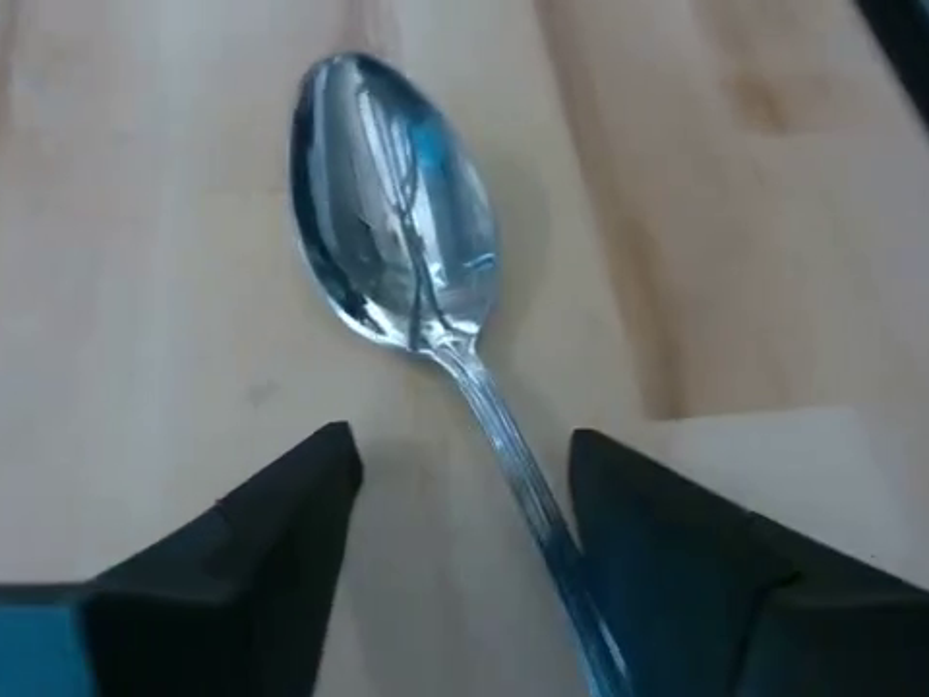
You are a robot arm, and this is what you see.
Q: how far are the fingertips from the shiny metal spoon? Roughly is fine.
4 centimeters.
